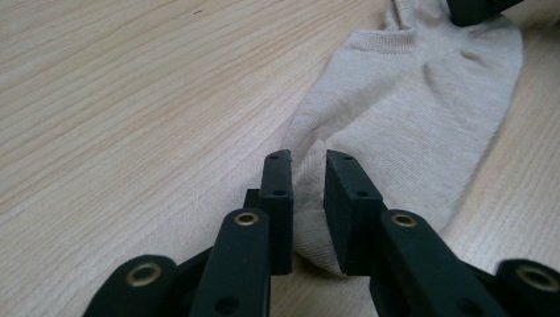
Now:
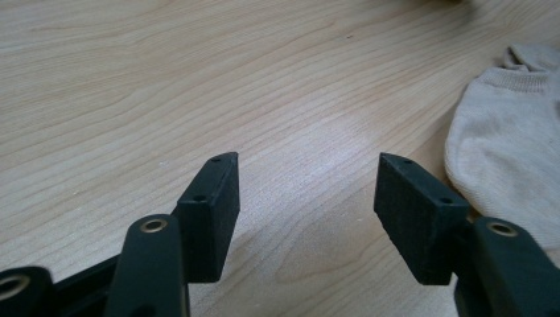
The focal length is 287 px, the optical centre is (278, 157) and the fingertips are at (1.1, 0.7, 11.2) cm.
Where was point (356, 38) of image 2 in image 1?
[206, 12]
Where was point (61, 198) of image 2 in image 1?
out of view
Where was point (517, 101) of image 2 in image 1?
[385, 65]
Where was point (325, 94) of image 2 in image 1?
[147, 96]
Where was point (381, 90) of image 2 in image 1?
[220, 80]
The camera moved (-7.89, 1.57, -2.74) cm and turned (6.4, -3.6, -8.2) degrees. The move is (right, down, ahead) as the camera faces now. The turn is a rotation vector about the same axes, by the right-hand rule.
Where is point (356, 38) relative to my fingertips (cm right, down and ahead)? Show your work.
Match in image 1: (206, 12)
Lens distortion: small
With the camera's turn undone = (206, 12) rotated by (-6.4, 3.6, 8.2) degrees = (246, 45)
Shift in x = 246 - 356 = -110 px
Pixels from centre = 246 - 278 = -32 px
Depth = (focal length × move right - pixels from centre × move ahead) / shift = (287 × (-7.89) - (-32) × (-2.74)) / (-110) = (-2264.43 - 87.68) / (-110) = -2352.11 / (-110) = 21.4 cm
Right of the camera ≈ 5.9 cm
Down from the camera ≈ -9.0 cm
From the fingertips = (right, down, depth) - fingertips = (5.9, -9.0, 21.4) - (1.1, 0.7, 11.2) = (4.8, -9.7, 10.2) cm
Between the fingers? no
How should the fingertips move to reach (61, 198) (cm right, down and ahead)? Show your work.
Match in image 1: out of view, so can't triangulate
Depth ≈ 12.2 cm
Right of the camera ≈ -9.4 cm
Down from the camera ≈ 1.8 cm
From the fingertips = (right, down, depth) - fingertips = (-9.4, 1.8, 12.2) - (1.1, 0.7, 11.2) = (-10.5, 1.1, 1.0) cm
Between the fingers? no
